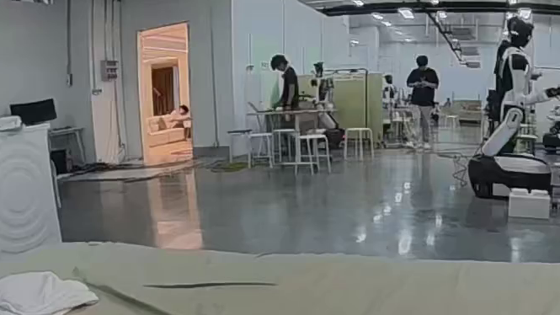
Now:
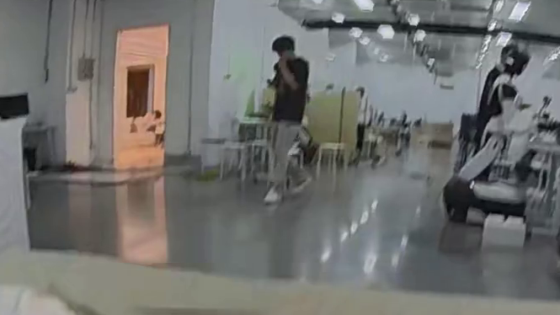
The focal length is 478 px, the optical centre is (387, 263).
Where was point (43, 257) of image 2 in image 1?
[70, 247]
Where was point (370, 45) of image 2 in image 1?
[392, 27]
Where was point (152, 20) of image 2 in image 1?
[171, 19]
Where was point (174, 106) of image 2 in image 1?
[200, 100]
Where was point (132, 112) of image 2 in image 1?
[159, 109]
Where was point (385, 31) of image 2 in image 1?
[405, 13]
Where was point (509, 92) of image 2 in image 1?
[518, 63]
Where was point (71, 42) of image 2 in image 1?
[92, 46]
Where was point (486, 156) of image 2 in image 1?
[507, 129]
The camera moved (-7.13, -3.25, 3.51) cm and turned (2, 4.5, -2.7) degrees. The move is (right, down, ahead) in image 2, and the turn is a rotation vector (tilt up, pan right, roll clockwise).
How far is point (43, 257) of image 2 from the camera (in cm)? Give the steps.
Match in image 1: (70, 247)
Lens distortion: too large to triangulate
Estimated depth ≈ 103.5 cm
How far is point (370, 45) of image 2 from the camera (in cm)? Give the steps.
Match in image 1: (392, 27)
Lens distortion: too large to triangulate
Estimated depth ≈ 657.2 cm
